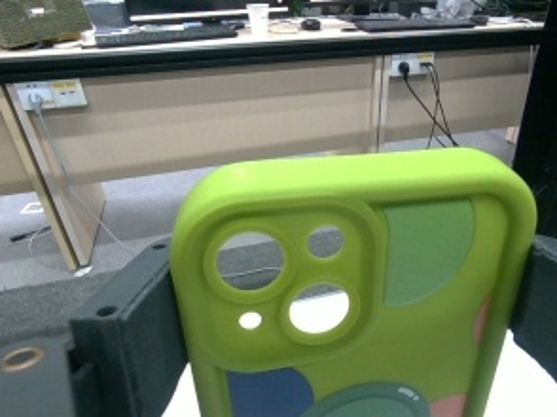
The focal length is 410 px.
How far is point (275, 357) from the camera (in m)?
0.09
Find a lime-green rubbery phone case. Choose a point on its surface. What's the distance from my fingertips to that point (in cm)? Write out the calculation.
Where the fingertips would meet: at (357, 255), depth ≈ 11.4 cm
Lime-green rubbery phone case: at (345, 370), depth ≈ 9.5 cm
Ahead = object depth - fingertip depth = 9.5 - 11.4 = -1.9 cm
Right of the fingertips ≈ -0.4 cm
Down from the fingertips ≈ 2.5 cm
Distance = √(ahead² + right² + down²) = √((-1.9)² + (-0.4)² + 2.5²) = 3.2 cm
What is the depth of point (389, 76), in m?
1.51
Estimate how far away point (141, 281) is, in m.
0.08
